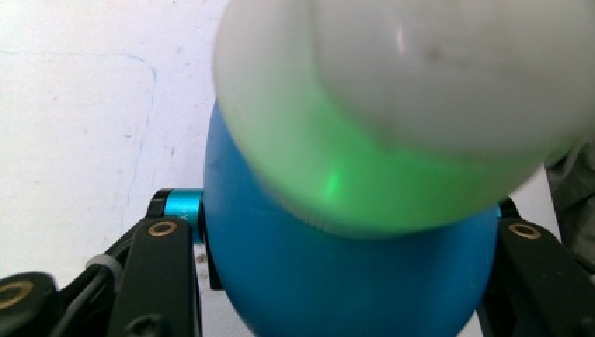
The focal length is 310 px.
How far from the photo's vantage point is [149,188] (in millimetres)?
221

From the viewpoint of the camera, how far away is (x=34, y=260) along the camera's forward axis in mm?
206

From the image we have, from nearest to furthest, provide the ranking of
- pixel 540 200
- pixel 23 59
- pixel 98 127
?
pixel 540 200, pixel 98 127, pixel 23 59

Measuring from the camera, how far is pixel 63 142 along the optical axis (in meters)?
0.234

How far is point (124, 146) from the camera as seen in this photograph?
0.232 m

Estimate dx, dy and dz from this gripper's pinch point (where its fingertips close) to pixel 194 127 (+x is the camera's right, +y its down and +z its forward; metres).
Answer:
(-0.090, -0.040, 0.123)

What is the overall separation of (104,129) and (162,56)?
0.077 m

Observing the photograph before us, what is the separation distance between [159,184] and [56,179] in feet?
0.257

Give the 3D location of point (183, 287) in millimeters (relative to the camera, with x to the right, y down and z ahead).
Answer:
(-23, 24, 61)

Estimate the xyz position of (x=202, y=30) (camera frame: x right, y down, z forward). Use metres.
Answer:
(-0.084, -0.122, 0.268)

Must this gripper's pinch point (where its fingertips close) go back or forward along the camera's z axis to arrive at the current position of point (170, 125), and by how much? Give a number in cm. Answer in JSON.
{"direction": "forward", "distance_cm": 12.4}

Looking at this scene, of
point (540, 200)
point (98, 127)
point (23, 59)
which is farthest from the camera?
point (23, 59)

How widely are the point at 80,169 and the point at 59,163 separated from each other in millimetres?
18

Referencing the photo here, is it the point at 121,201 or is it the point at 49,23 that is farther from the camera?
the point at 49,23

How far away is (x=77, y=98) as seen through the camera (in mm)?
247

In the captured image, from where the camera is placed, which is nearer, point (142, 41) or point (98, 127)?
point (98, 127)

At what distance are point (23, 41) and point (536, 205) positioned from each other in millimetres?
436

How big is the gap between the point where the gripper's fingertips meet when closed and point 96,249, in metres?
0.182

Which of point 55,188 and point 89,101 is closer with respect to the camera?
point 55,188

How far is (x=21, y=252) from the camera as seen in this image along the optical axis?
0.208 metres

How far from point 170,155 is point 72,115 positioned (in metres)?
0.091

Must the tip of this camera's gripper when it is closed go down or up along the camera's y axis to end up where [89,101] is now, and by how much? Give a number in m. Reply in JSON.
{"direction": "up", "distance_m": 0.062}

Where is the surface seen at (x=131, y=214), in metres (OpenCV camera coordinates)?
(-0.118, 0.032, 0.215)

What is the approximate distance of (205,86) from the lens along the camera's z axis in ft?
0.816

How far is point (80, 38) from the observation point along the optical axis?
0.875 feet

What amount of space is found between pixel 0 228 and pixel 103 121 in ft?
0.328

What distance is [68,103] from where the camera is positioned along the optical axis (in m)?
0.246
